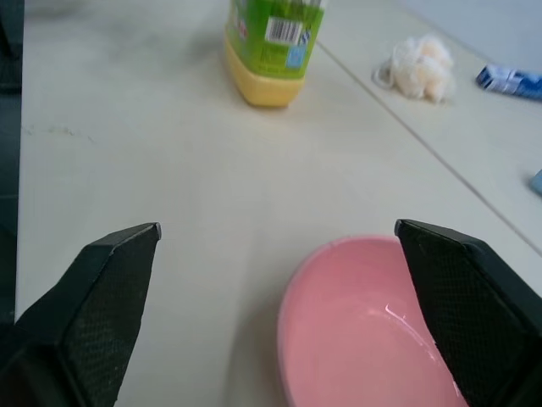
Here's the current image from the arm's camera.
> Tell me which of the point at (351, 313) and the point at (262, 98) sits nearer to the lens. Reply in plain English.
Between the point at (351, 313) and the point at (262, 98), the one that comes first in depth is the point at (351, 313).
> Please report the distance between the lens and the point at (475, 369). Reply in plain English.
From the viewpoint of this photo, the point at (475, 369) is 6.7 cm away.
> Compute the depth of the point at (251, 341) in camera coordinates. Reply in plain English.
The point at (251, 341) sits 18.1 cm from the camera.
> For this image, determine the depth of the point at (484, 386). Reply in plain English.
The image puts the point at (484, 386) at a depth of 6.4 cm.
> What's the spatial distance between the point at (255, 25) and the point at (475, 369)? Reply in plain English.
Going straight from the point at (255, 25) to the point at (475, 369) covers 27.2 cm.
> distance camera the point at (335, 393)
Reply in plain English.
Measured from the camera, the point at (335, 393) is 16.9 cm away.
